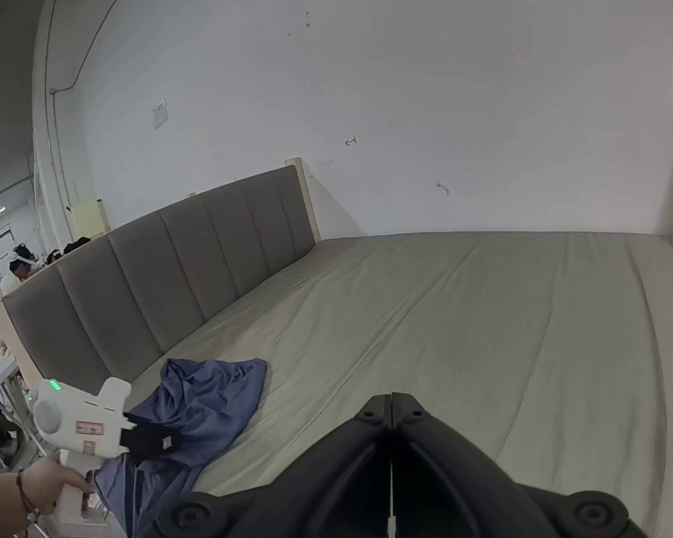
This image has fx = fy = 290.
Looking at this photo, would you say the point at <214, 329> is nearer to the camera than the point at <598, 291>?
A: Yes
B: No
B
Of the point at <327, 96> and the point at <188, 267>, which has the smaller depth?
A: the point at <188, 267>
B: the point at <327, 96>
A
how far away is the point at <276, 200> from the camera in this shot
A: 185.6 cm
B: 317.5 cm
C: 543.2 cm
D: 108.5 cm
D
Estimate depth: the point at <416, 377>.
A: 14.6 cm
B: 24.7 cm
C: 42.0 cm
C
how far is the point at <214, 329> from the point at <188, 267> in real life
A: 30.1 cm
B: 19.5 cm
B
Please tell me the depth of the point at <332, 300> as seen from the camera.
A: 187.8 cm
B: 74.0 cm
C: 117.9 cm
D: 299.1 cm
B
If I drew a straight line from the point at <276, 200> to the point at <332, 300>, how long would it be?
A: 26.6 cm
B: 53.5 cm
B
